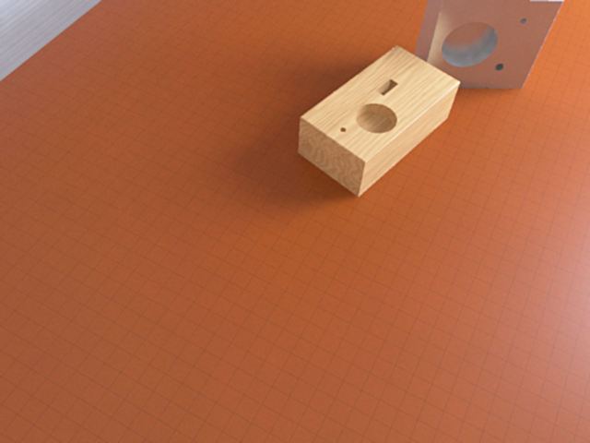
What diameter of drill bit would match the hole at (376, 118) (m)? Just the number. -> 0.03
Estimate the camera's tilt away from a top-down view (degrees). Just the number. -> 35
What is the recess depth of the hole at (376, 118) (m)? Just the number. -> 0.01
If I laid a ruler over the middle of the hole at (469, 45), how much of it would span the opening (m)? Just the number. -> 0.04
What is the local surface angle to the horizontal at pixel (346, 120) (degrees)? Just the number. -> 0
